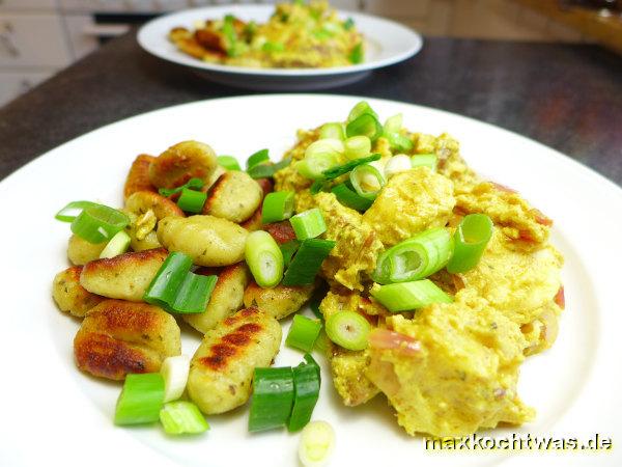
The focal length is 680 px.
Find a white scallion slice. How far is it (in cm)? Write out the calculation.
Pixel: (174, 376)
Edge pixels: (170, 401), (178, 355)
Size in pixels = √((178 − 170)² + (401 − 355)²) = 47 px
Physical size ≈ 1.6 cm
Depth = focal length × physical size / size in pixels = 680 × 1.6 / 47 = 23.1 cm
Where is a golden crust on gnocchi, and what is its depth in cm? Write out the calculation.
Pixel: (125, 339)
Edge pixels: (74, 347), (179, 331)
Size in pixels = √((179 − 74)² + (347 − 331)²) = 106 px
Physical size ≈ 3.9 cm
Depth = focal length × physical size / size in pixels = 680 × 3.9 / 106 = 25.0 cm
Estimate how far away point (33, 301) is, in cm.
26.4
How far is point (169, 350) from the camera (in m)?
0.251
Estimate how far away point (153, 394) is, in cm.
23.2
